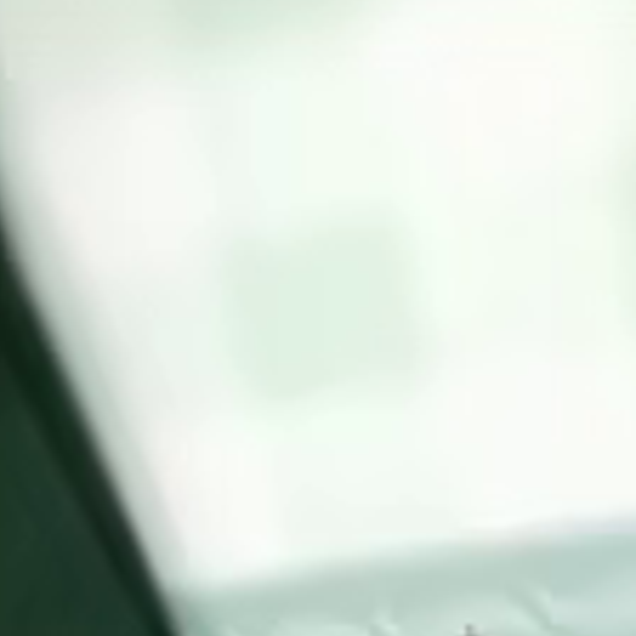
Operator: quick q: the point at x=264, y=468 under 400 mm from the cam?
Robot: Yes.
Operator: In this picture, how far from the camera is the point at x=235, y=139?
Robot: Approximately 284 mm.
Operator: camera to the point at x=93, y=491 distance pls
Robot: Approximately 313 mm.
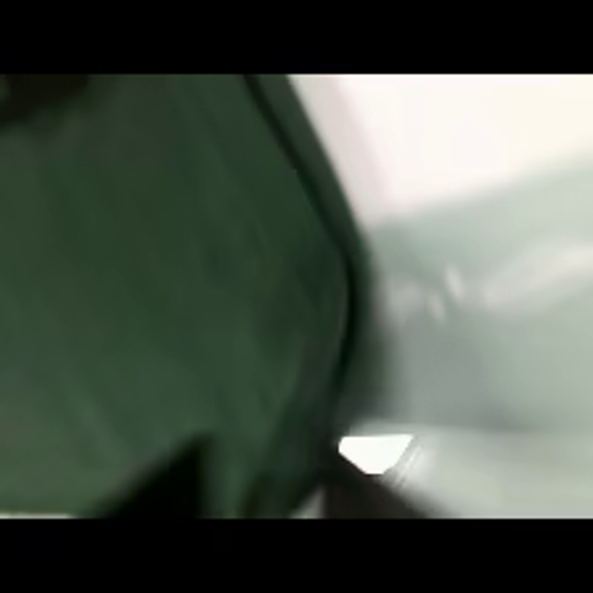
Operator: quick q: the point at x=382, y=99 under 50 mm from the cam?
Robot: No.
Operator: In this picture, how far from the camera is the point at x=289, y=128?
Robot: Approximately 146 mm.
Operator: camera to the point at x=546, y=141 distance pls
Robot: Approximately 117 mm.
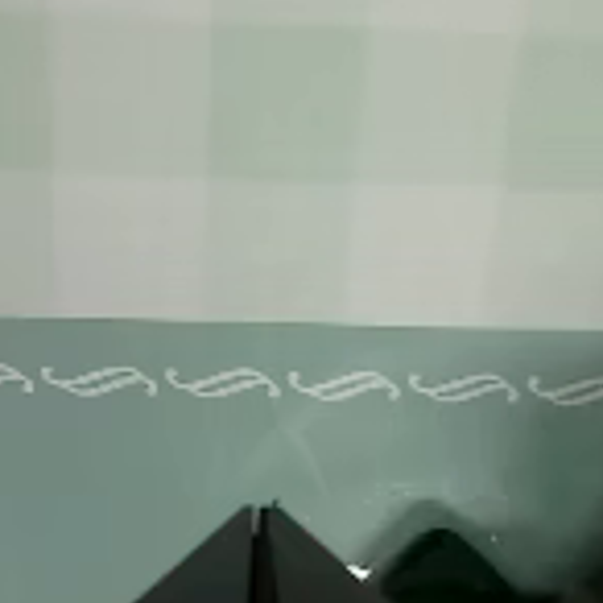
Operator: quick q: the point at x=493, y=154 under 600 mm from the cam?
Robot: Yes.
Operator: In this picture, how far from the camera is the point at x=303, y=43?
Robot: Approximately 261 mm.
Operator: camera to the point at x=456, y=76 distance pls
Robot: Approximately 269 mm.
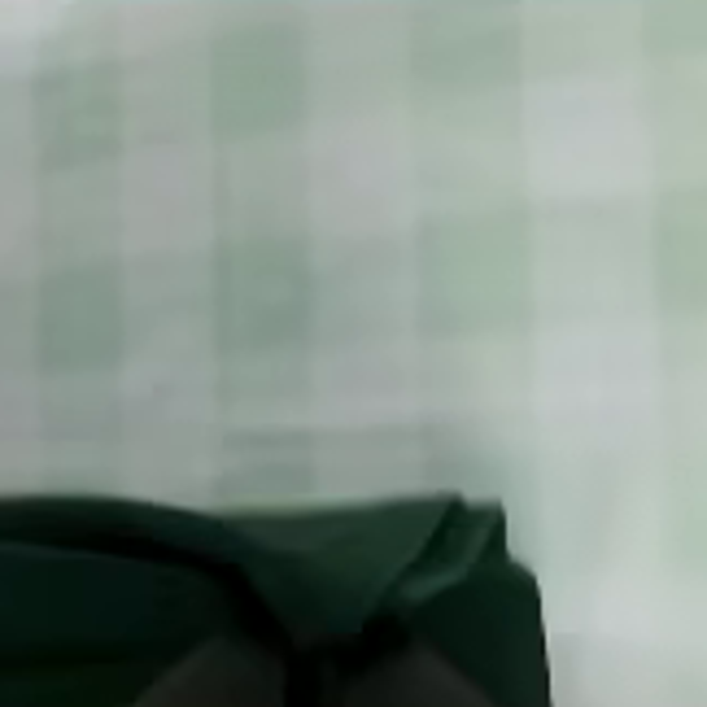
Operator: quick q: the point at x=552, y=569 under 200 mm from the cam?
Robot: No.
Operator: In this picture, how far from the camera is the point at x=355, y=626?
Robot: Approximately 163 mm.
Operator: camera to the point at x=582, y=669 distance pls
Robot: Approximately 327 mm.
